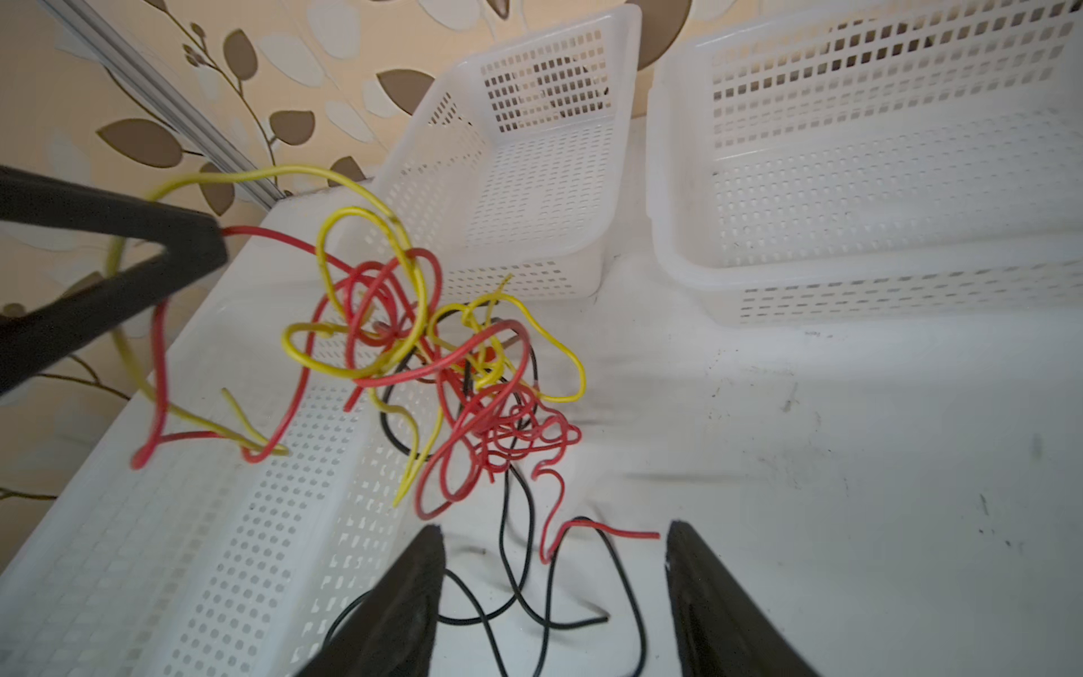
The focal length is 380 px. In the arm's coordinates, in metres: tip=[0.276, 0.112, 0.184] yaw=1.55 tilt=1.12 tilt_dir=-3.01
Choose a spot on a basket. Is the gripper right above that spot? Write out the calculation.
Basket: at (866, 144)
Spot straight below the gripper: (640, 591)
Offset right in the picture: about 0.247 m
Offset up in the picture: about 0.310 m
Picture right, in the arm's axes = (cos(yaw), sin(yaw)) = (cos(1.55), sin(1.55)) = (0.021, 1.000)
Picture up, in the arm's axes = (-sin(yaw), cos(yaw)) = (-1.000, 0.021)
Move = offset right * picture right + offset up * picture up = 0.247 * (0.021, 1.000) + 0.310 * (-1.000, 0.021) = (-0.305, 0.254) m
Target = tip + move = (0.276, 0.112) + (-0.305, 0.254) = (-0.029, 0.366) m
Distance to move = sqrt((-0.305)^2 + 0.254^2) = 0.397 m
Lined up (within 0.02 m)? 0.397 >= 0.02, so no
